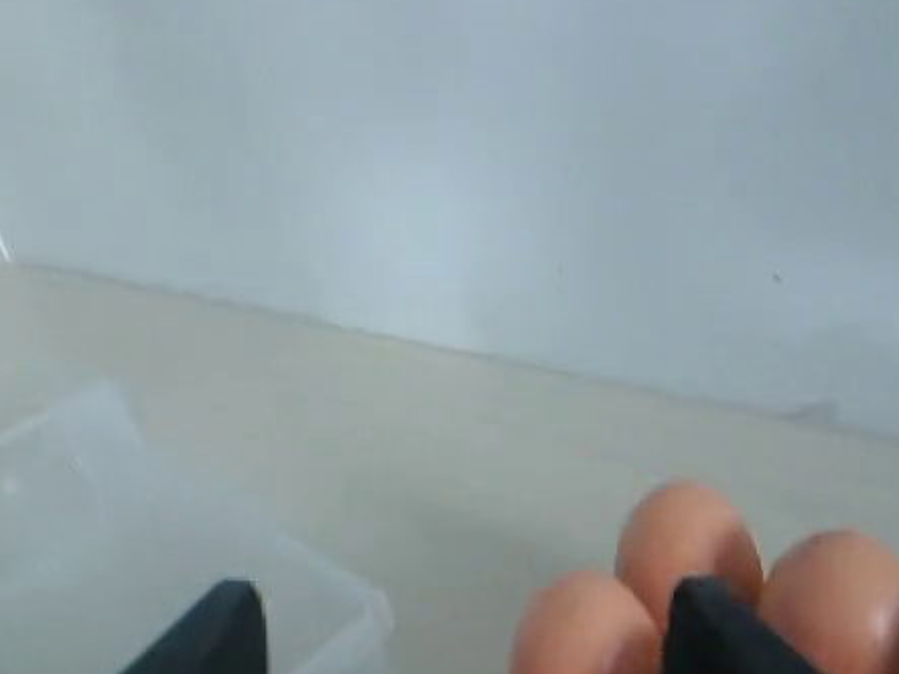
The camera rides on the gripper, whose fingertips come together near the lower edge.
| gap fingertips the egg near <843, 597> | 15.9 cm |
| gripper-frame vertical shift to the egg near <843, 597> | 6.4 cm down |
